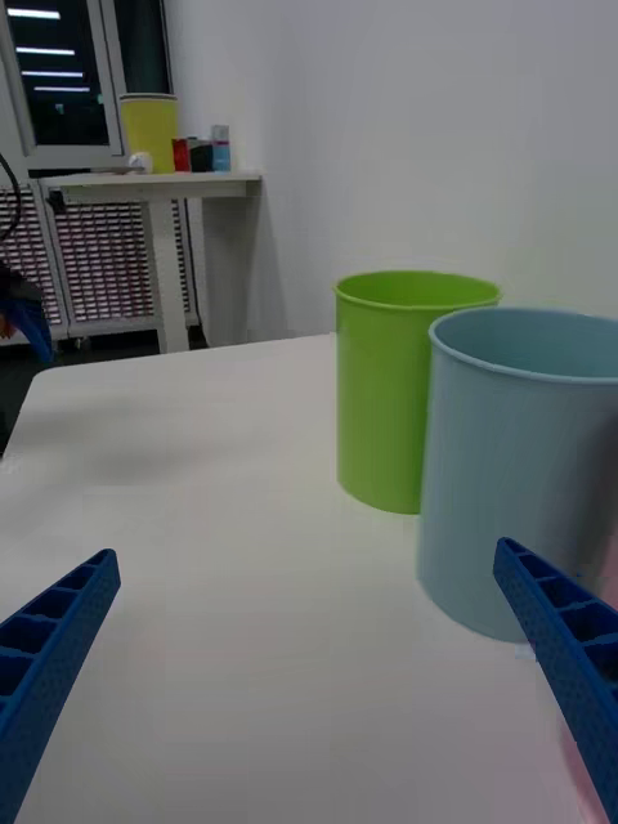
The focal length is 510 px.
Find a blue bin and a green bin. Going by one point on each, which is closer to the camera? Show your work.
Blue bin: at (529, 477), depth ~ 32.0 cm
Green bin: at (401, 386), depth ~ 46.7 cm
Depths: 32.0 < 46.7
Answer: blue bin
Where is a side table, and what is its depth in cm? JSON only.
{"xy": [148, 195], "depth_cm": 151.8}
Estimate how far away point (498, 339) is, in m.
0.43
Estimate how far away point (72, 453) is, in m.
0.66
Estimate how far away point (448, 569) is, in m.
0.39
